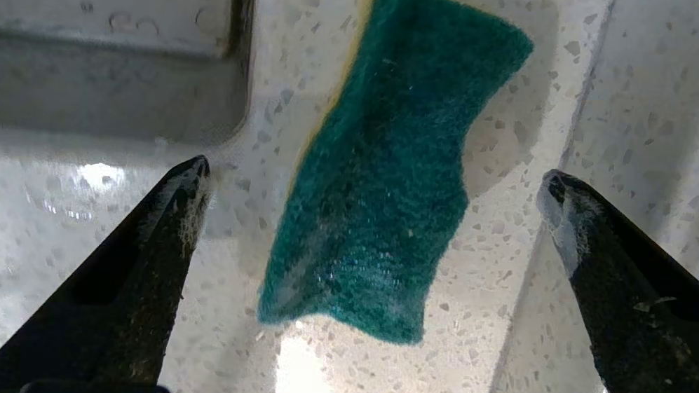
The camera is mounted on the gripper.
How far off is the surface at (41, 136) from the surface at (573, 106)? Tell me briefly.
~160 mm
Quick one: depth of the surface at (533, 1)? Answer in a sentence.
Its depth is about 129 mm.
How far back from the lens is the surface at (573, 106)? Tell me briefly.
Approximately 141 mm.
Say the depth of the surface at (41, 136). Tell me briefly.
Estimated at 128 mm.
Can you estimate how far the surface at (288, 242) is from the surface at (76, 6)? Tell me briefly.
Close to 205 mm.
